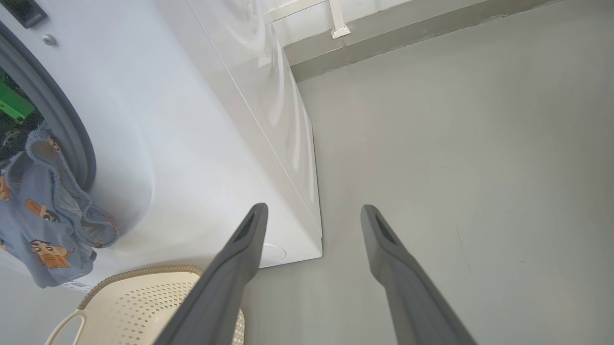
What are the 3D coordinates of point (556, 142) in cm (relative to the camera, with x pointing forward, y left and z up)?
(43.3, -48.1, 5.9)

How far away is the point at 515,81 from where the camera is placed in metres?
0.57

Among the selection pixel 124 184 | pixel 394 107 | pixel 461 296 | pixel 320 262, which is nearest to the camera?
pixel 124 184

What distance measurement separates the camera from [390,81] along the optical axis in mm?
740

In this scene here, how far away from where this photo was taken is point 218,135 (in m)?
0.21

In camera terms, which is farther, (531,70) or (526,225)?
(531,70)

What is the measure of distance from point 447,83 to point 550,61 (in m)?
0.25

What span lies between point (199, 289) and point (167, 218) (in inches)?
11.35

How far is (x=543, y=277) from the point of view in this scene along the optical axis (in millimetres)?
315

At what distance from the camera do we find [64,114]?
0.20m

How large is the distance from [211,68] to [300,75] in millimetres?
761

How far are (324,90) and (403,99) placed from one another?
272 mm

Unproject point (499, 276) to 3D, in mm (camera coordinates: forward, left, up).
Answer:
(334, -281, -152)

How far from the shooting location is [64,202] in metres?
0.25

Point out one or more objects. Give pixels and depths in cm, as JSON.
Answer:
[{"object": "seal", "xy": [72, 129], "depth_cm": 21.8}, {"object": "darker grey skirting strip", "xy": [407, 38], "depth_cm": 82.8}]

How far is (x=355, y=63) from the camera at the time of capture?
0.88m

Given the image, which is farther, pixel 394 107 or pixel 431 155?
pixel 394 107

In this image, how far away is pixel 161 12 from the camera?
0.14 m
